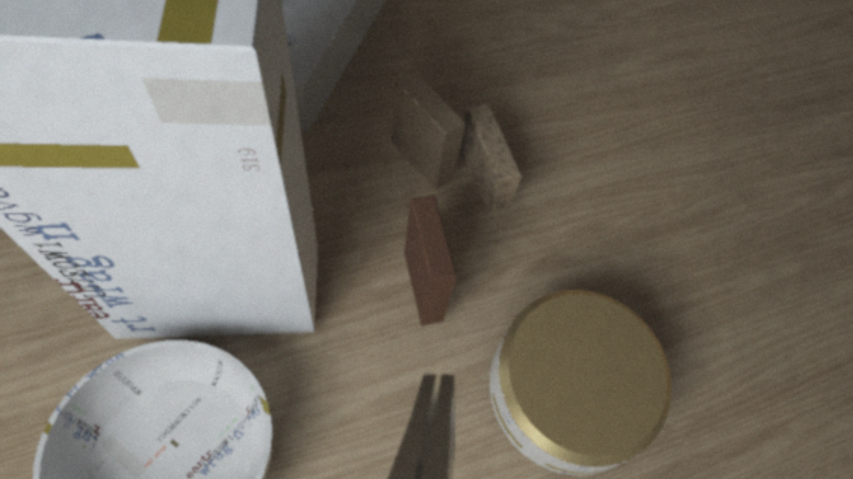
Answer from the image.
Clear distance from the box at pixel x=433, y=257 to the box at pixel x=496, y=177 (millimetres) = 45
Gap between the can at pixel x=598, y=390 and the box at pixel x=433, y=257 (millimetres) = 31
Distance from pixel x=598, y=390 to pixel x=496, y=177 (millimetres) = 122
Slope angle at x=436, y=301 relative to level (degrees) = 90
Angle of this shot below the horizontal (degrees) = 63
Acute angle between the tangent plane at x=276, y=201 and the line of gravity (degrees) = 0
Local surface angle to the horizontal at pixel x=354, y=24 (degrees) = 90
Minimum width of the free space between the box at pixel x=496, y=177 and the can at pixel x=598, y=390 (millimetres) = 67
